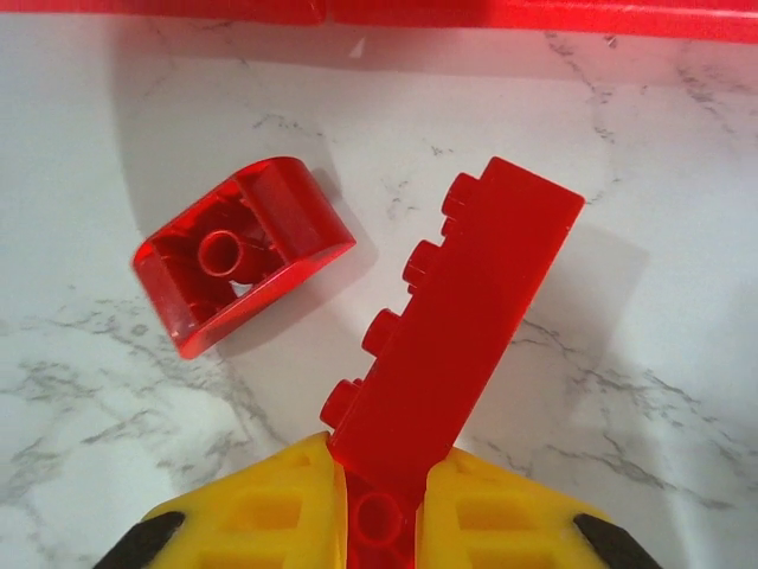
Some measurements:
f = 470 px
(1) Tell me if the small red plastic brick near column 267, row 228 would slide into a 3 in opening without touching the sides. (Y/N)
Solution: Y
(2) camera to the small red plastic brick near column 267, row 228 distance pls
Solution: About 12.4 cm from the camera.
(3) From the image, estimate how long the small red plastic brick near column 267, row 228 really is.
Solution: close to 5.7 cm
